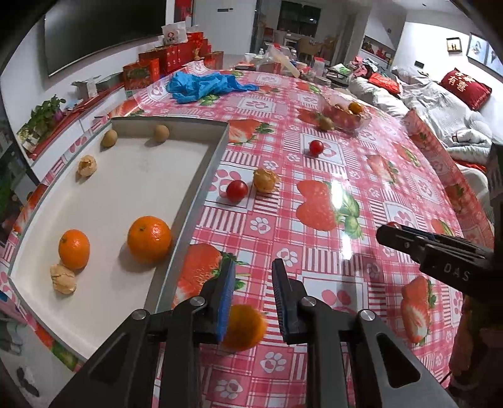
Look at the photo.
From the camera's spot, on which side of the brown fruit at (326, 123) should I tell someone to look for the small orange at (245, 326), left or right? left
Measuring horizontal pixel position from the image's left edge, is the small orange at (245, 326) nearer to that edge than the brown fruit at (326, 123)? yes
